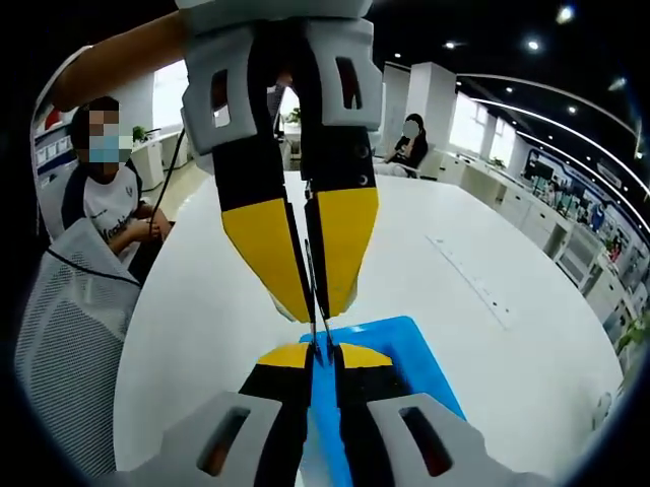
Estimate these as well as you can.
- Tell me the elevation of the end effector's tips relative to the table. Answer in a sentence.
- I'd estimate 104 mm.
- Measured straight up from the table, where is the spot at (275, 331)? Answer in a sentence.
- It's 0 mm up.
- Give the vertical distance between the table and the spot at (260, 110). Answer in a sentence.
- It's 227 mm up.
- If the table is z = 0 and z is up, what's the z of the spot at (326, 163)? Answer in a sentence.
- It's 211 mm up.
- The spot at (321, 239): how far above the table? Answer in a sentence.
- Its height is 188 mm.
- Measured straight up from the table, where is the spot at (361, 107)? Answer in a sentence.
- It's 231 mm up.
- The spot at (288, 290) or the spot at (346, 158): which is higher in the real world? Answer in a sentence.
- The spot at (346, 158) is higher.
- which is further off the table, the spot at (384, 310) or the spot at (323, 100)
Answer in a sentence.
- It's the spot at (323, 100).
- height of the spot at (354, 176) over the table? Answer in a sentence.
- It's 208 mm up.
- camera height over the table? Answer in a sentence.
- It's 227 mm up.
